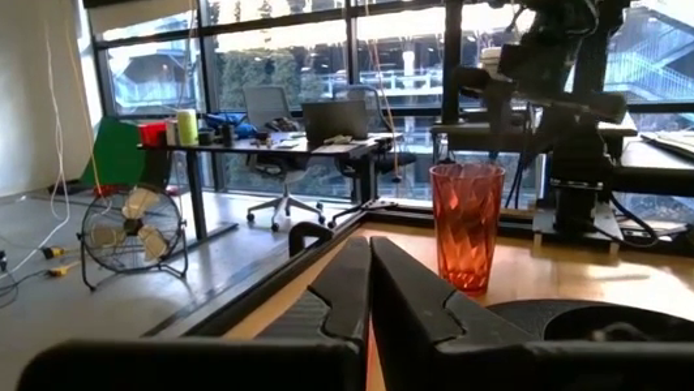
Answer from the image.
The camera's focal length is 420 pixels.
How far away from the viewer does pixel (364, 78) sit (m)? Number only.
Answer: 3.71
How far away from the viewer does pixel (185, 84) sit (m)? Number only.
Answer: 4.47
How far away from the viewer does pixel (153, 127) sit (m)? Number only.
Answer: 2.76
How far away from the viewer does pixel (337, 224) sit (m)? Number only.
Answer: 0.79
